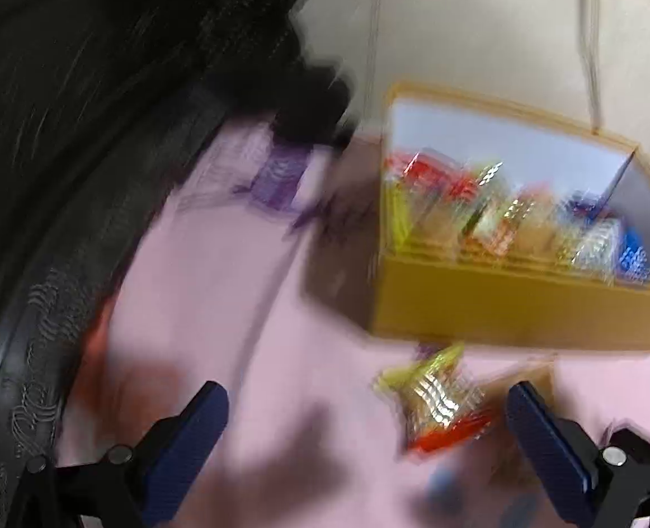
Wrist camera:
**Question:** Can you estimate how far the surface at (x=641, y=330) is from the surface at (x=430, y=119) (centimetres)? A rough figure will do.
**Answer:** 30

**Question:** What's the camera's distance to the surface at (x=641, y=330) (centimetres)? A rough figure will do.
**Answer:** 20

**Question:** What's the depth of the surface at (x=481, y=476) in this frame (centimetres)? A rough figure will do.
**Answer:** 20

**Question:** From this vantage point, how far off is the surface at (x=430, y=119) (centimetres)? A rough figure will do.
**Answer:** 33

